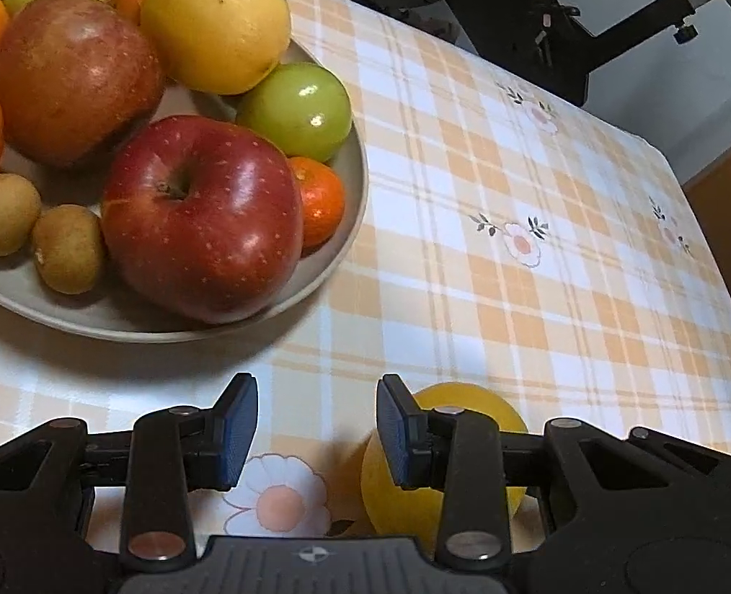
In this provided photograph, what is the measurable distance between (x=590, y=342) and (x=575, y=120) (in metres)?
0.26

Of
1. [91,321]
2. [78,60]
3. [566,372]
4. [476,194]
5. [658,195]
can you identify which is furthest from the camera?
[658,195]

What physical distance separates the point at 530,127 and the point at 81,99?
0.34 meters

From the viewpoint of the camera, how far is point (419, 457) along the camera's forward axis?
0.11m

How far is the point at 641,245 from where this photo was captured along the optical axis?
1.325 feet

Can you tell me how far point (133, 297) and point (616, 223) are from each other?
36.2 centimetres

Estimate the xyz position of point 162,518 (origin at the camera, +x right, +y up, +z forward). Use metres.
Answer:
(-0.028, -0.032, 0.067)

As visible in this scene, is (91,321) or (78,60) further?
(91,321)

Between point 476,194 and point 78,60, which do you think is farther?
point 476,194

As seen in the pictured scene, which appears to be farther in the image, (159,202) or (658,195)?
(658,195)

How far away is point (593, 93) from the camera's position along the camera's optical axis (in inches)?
51.32

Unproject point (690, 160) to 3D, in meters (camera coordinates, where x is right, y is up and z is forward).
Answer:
(0.880, 0.343, 1.215)

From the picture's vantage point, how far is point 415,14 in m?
1.33

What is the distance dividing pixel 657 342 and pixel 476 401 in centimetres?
25.4

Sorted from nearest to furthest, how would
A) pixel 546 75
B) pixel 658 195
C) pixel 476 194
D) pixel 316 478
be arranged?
1. pixel 316 478
2. pixel 476 194
3. pixel 658 195
4. pixel 546 75

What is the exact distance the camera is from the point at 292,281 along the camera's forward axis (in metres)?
0.20

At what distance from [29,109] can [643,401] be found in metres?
0.35

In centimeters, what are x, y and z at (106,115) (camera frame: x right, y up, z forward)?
(-8.1, 5.6, 14.8)

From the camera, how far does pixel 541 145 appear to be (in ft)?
1.27

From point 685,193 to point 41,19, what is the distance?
2.983 ft

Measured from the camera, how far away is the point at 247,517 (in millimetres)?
164

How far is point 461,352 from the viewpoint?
9.68 inches

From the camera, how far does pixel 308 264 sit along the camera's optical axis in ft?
0.67
